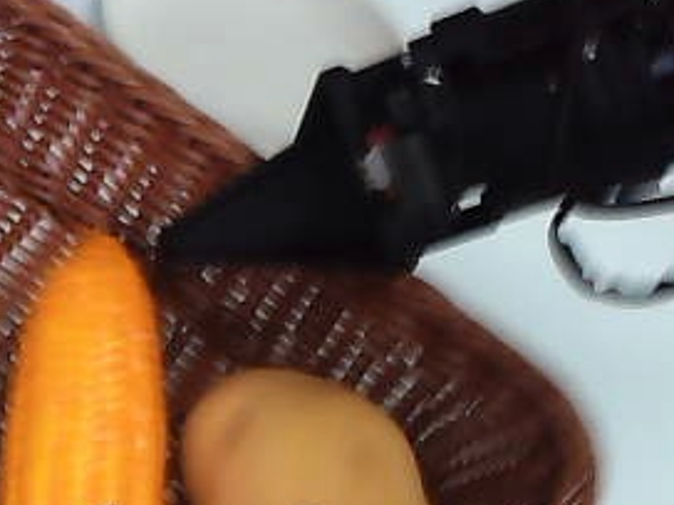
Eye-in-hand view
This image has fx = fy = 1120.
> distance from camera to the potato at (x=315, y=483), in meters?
0.328 meters
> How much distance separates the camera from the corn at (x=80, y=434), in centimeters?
32.4 centimeters
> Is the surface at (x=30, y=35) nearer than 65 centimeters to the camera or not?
yes
